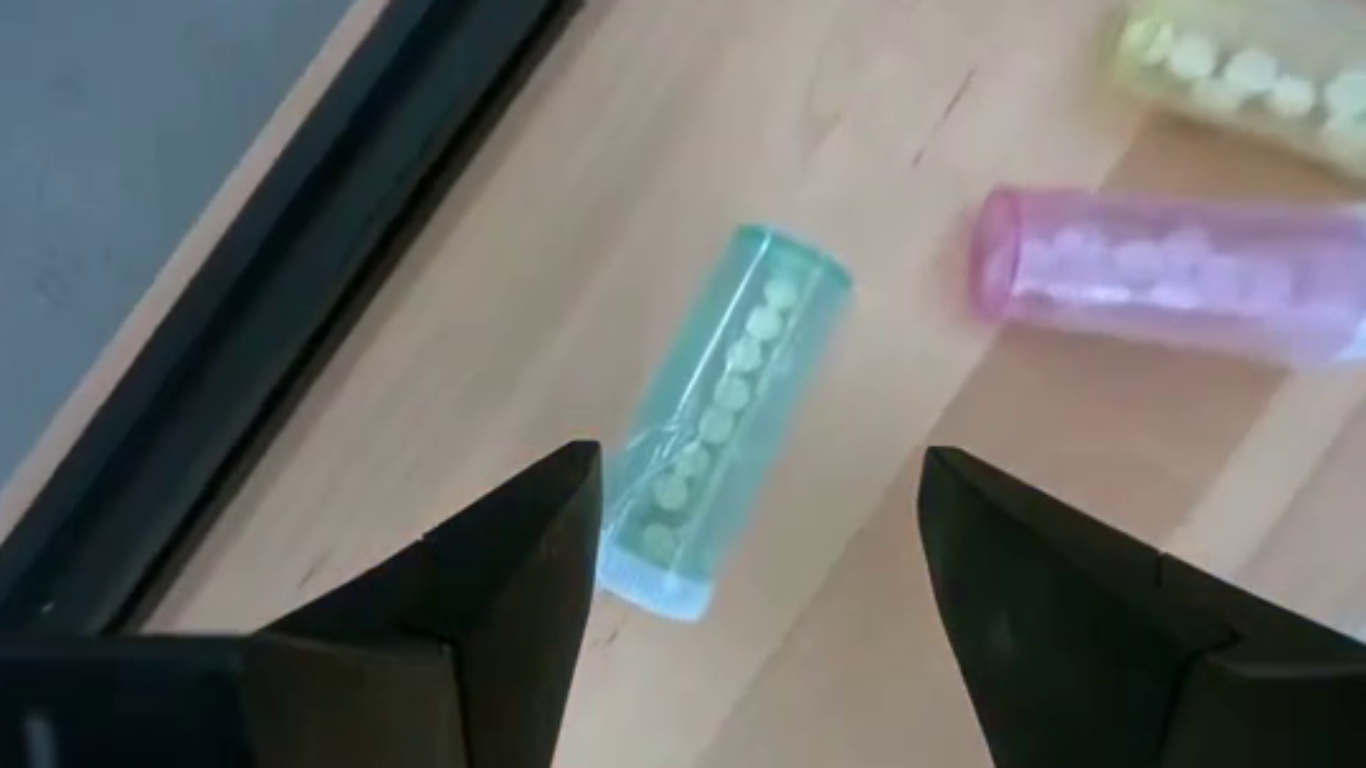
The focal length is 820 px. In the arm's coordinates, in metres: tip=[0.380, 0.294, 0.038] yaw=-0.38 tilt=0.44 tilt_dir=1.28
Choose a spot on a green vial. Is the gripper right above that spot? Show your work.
Green vial: pixel (721, 416)
Spot straight below the gripper: (754, 469)
Offset right in the image ≈ -0.006 m
Offset up in the image ≈ 0.009 m
Image right, in the arm's axes = (cos(yaw), sin(yaw)) = (cos(-0.38), sin(-0.38)) = (0.929, -0.371)
Image up, in the arm's axes = (-sin(yaw), cos(yaw)) = (0.371, 0.929)
Move = offset right × image right + offset up × image up = -0.006 × (0.929, -0.371) + 0.009 × (0.371, 0.929) = (-0.002, 0.011) m
Target = tip + move = (0.380, 0.294) + (-0.002, 0.011) = (0.378, 0.305) m
Length of the move = √((-0.002)² + 0.011²) = 0.011 m
Lined up (within 0.02 m)? 0.011 < 0.02, so yes
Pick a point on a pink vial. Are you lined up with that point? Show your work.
Pink vial: pixel (1189, 280)
Spot straight below the gripper: (754, 469)
Offset right in the image ≈ 0.070 m
Offset up in the image ≈ 0.031 m
Image right, in the arm's axes = (cos(yaw), sin(yaw)) = (cos(-0.38), sin(-0.38)) = (0.929, -0.371)
Image up, in the arm's axes = (-sin(yaw), cos(yaw)) = (0.371, 0.929)
Move = offset right × image right + offset up × image up = 0.070 × (0.929, -0.371) + 0.031 × (0.371, 0.929) = (0.077, 0.003) m
Target = tip + move = (0.380, 0.294) + (0.077, 0.003) = (0.457, 0.297) m
Length of the move = √(0.077² + 0.003²) = 0.077 m
Lined up (within 0.02 m)? 0.077 ≥ 0.02, so no
